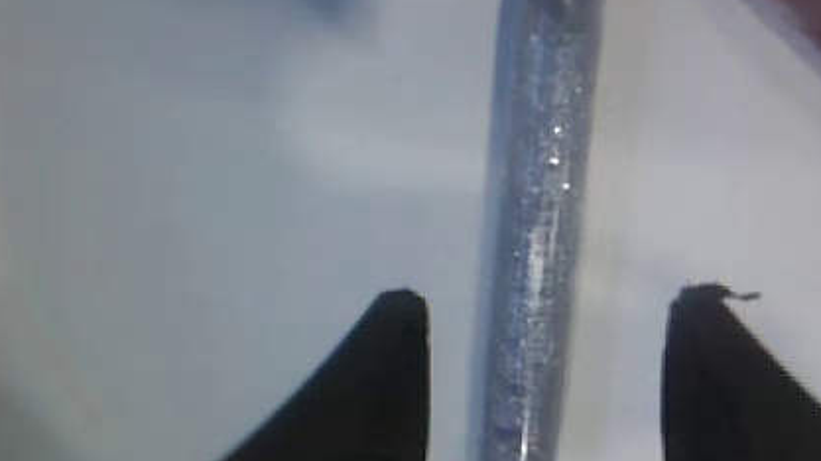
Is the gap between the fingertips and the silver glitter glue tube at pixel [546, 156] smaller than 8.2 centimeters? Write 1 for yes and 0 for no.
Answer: 1
